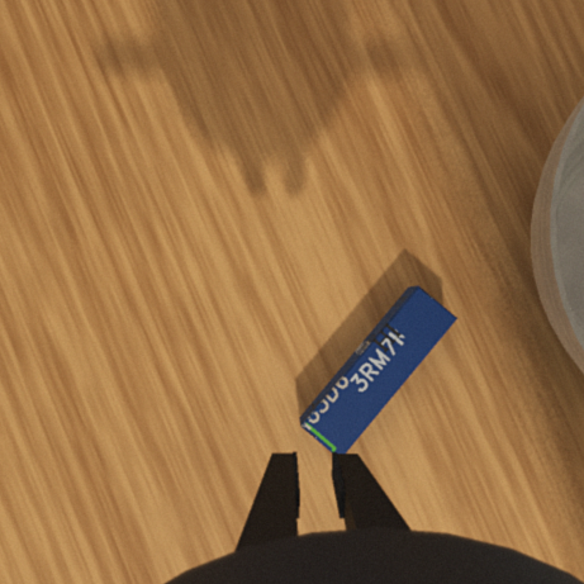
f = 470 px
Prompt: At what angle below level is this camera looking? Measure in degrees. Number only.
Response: 88

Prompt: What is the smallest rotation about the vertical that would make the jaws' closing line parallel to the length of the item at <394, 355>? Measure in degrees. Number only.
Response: 50

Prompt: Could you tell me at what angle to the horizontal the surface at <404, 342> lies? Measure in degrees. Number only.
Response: 0

